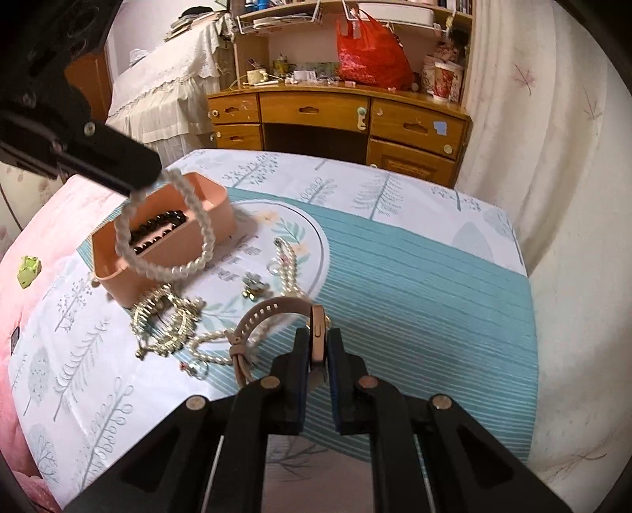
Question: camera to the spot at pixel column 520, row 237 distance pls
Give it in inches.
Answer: 11.3 inches

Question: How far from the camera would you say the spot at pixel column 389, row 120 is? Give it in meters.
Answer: 0.703 meters

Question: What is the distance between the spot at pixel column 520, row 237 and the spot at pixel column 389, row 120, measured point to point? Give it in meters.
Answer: 0.635 meters

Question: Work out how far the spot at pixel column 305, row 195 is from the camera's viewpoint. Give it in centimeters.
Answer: 30.9 centimeters

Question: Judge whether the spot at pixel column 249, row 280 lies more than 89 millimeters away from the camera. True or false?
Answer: true

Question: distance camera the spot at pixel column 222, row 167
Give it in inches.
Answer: 15.1 inches

